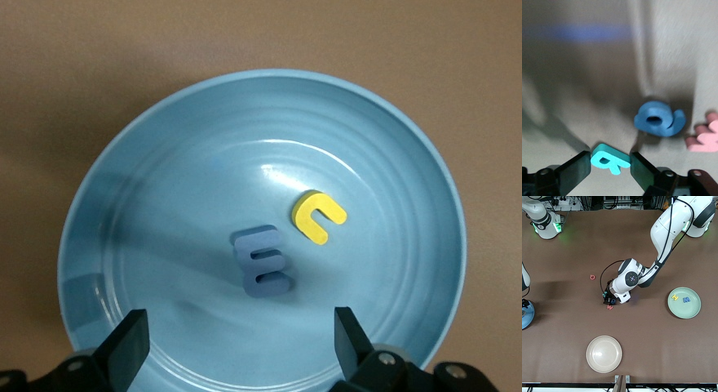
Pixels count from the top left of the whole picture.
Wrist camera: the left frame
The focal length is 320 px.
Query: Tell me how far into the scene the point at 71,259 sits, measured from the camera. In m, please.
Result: 0.138 m.
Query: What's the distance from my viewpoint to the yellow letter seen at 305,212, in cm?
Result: 15.9 cm.
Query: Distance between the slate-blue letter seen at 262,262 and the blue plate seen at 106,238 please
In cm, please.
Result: 7.7 cm.
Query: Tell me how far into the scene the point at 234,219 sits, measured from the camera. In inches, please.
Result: 6.4 in.
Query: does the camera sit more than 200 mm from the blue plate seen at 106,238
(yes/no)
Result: No.
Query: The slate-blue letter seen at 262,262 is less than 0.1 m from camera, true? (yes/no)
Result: No.
